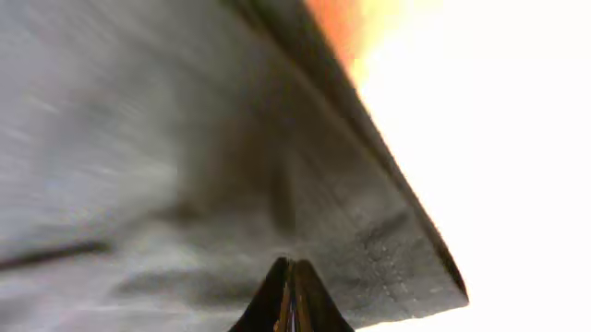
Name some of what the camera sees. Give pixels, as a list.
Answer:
- stitched hem [388,249]

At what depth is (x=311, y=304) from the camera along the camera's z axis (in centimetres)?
6.3
